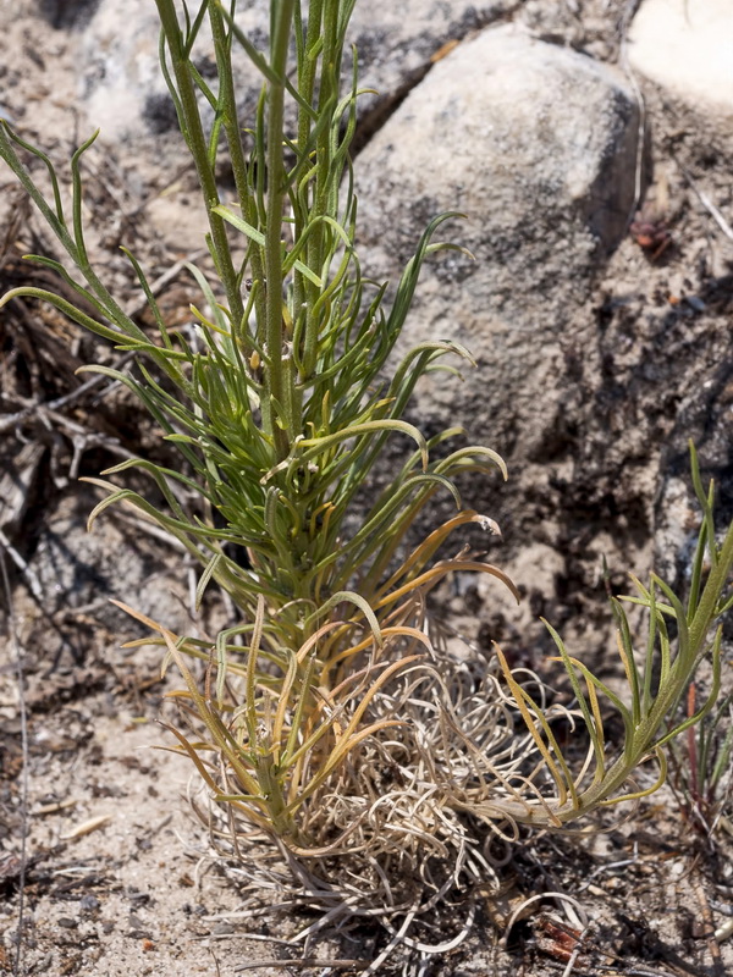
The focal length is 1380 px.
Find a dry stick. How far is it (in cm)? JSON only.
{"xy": [303, 964], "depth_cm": 38.2}
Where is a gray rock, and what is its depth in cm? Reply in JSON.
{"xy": [518, 217], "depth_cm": 47.8}
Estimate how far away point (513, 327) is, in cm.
48.4
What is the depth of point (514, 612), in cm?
49.3
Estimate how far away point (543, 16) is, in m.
0.514
